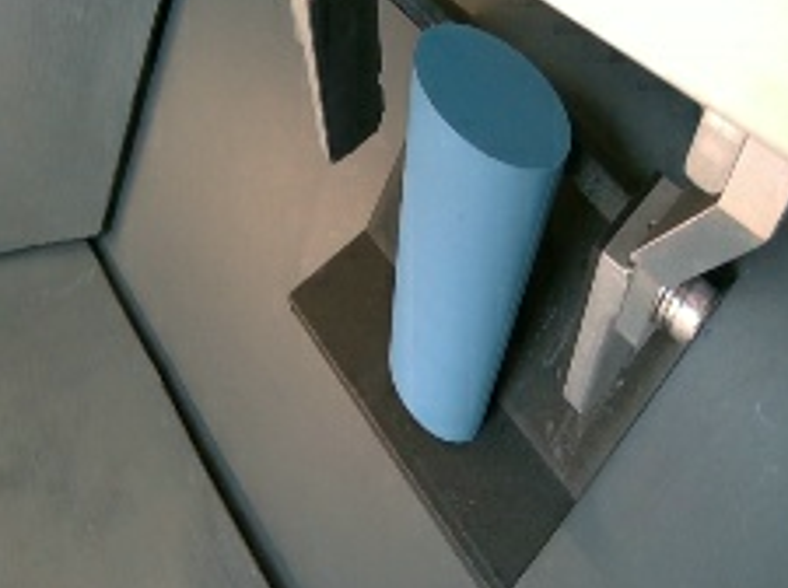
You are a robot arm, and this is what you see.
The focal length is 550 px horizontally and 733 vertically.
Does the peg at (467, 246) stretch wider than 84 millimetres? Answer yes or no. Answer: no
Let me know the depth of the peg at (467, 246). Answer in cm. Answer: About 13.2 centimetres.
